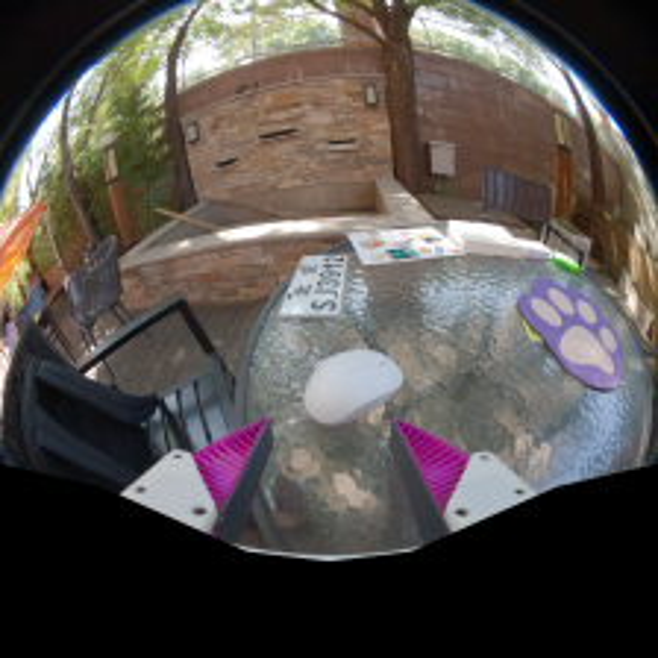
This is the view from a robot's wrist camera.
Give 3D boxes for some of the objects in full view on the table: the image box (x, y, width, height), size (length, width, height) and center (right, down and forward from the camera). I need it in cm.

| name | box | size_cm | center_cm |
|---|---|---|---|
| white computer mouse | [303, 350, 99, 76] | [8.8, 5.8, 3.4] | [2.1, 5.4, 23.0] |

